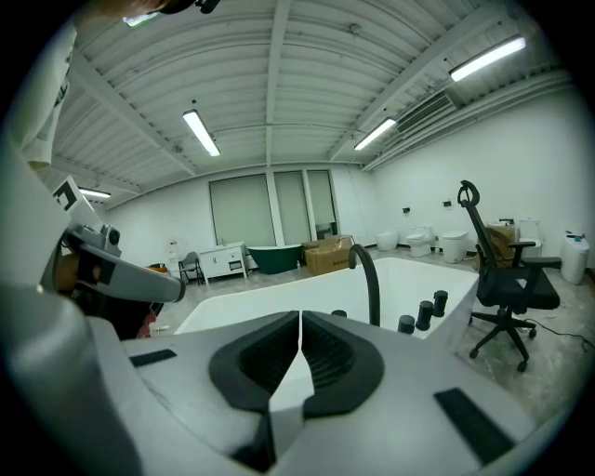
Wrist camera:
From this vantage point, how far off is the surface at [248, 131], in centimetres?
225.1 cm
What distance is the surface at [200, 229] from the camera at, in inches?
129.1 in
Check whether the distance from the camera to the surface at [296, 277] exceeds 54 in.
Yes
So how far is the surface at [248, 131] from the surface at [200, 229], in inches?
104.9 in
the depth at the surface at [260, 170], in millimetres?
3577 mm
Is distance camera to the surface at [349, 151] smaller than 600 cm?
Yes
